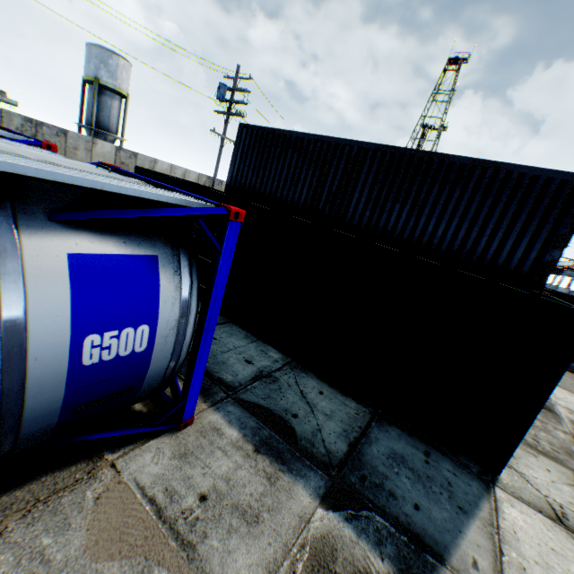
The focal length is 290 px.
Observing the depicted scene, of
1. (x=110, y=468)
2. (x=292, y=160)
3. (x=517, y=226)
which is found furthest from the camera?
(x=292, y=160)

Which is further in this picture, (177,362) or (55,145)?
(55,145)

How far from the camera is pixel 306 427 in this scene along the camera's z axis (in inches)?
182

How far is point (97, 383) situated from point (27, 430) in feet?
1.85

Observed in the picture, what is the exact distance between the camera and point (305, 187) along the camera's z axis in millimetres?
11211

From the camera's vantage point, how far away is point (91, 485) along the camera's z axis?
2938 mm

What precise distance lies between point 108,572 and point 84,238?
2.76m

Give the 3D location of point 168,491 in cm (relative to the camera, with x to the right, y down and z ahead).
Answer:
(-128, 221, 310)

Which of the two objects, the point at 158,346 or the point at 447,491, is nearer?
the point at 158,346

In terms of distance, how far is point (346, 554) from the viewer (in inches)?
119

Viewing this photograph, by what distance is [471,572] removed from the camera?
3221mm

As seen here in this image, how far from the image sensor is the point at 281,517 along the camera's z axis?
3191 millimetres

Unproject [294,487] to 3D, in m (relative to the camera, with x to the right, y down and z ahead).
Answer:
(0.09, 2.50, 3.58)

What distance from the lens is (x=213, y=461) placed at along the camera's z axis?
141 inches

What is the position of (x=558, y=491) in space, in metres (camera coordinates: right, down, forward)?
(4.67, 3.52, 4.95)

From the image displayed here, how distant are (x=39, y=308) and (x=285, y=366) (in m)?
4.74

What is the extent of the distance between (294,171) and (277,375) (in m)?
8.53

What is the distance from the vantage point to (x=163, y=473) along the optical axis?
326 cm

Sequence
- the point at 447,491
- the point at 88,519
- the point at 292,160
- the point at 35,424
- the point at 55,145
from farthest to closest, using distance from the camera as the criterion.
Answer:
the point at 292,160 → the point at 55,145 → the point at 447,491 → the point at 88,519 → the point at 35,424

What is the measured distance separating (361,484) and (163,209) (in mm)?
4229

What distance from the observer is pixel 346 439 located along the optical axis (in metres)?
4.62

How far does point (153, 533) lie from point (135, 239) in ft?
9.12

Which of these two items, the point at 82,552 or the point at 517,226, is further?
the point at 517,226
